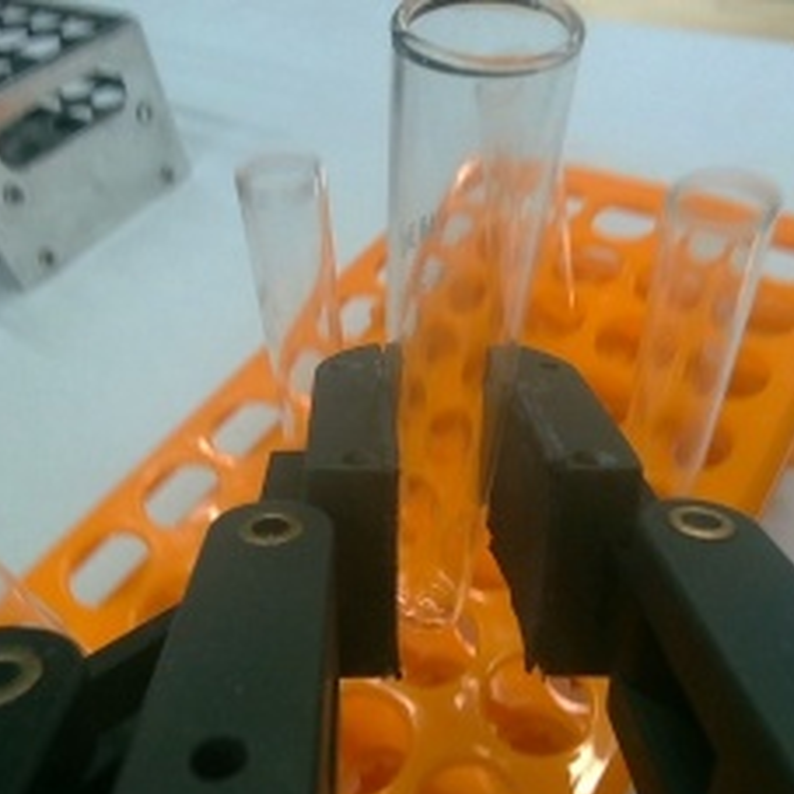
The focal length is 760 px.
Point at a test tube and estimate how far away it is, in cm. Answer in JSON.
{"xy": [708, 337], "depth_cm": 11.7}
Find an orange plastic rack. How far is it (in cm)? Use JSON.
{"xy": [473, 743], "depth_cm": 12.7}
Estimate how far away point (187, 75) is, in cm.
44.7
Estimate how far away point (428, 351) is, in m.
0.081
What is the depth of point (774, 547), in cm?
7.0
